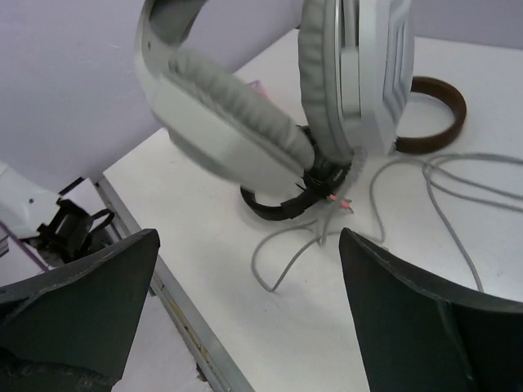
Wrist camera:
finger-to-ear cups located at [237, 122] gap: 5.7 centimeters
